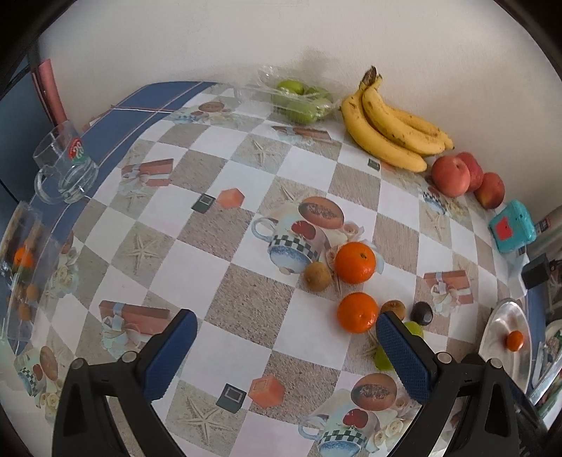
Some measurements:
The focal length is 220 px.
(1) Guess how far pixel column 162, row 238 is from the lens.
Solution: 205 mm
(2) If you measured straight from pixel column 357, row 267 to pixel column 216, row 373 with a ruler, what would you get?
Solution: 155 mm
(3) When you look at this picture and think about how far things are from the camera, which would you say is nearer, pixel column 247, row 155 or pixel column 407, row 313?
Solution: pixel column 407, row 313
